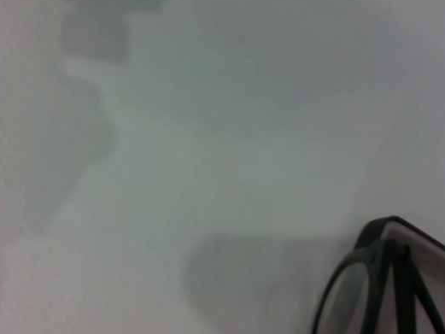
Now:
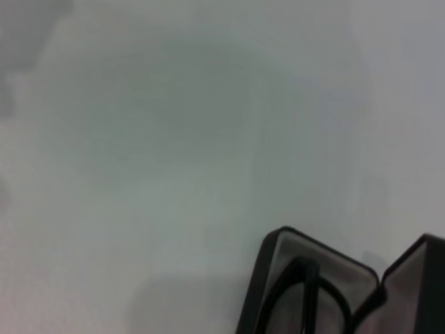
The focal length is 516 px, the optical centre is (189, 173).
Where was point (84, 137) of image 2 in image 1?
[208, 102]
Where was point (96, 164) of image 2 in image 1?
[216, 135]
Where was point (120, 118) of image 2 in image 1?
[249, 87]
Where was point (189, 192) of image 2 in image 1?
[309, 184]
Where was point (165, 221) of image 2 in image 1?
[278, 212]
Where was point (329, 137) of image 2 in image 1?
out of view
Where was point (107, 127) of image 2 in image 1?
[234, 96]
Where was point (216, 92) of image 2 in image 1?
[360, 75]
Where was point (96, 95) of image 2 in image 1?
[228, 57]
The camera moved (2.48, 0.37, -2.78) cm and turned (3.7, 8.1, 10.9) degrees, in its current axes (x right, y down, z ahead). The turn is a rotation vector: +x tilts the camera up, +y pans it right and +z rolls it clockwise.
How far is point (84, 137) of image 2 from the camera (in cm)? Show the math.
Match in image 1: (208, 102)
Lens distortion: small
With the camera's turn undone = (208, 102) rotated by (-3.7, -8.1, -10.9) degrees = (125, 140)
Shift in x = 125 − 84 = 41 px
Pixels from centre = 125 − 189 = -64 px
Depth = (focal length × move right − pixels from centre × move ahead) ÷ shift = (516 × 2.48 − (-64) × (-2.78)) ÷ 41 = (1279.68 − 177.92) ÷ 41 = 1101.76 ÷ 41 = 26.9 cm
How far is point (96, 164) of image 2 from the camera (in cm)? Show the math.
Match in image 1: (216, 135)
Lens distortion: small
With the camera's turn undone = (216, 135) rotated by (-3.7, -8.1, -10.9) degrees = (139, 171)
Shift in x = 139 − 96 = 43 px
Pixels from centre = 139 − 189 = -50 px
Depth = (focal length × move right − pixels from centre × move ahead) ÷ shift = (516 × 2.48 − (-50) × (-2.78)) ÷ 43 = (1279.68 − 139) ÷ 43 = 1140.68 ÷ 43 = 26.5 cm
